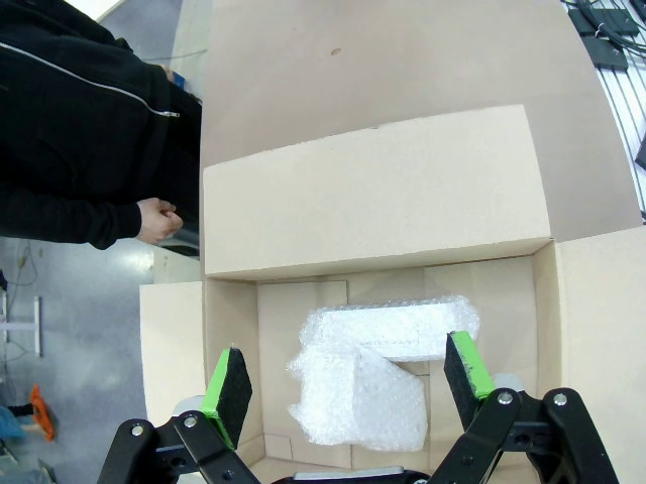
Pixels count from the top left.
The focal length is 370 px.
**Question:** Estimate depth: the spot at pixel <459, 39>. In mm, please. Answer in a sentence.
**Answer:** The distance from the camera to the spot at pixel <459, 39> is 414 millimetres.

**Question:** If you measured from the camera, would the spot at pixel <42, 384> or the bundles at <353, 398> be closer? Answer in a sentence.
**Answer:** Of the two, the spot at pixel <42, 384> and the bundles at <353, 398>, the one nearest the camera is the bundles at <353, 398>.

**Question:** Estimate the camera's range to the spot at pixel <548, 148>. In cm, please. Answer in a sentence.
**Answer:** The camera is separated from the spot at pixel <548, 148> by 36.1 centimetres.

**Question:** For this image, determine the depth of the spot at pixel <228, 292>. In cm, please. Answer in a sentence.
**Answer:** Looking through the camera, the spot at pixel <228, 292> is about 42.1 centimetres away.

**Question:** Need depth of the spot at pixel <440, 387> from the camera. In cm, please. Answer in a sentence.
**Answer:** Relative to the camera, the spot at pixel <440, 387> sits at a depth of 37.0 centimetres.

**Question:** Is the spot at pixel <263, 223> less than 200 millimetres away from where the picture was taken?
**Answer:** nope

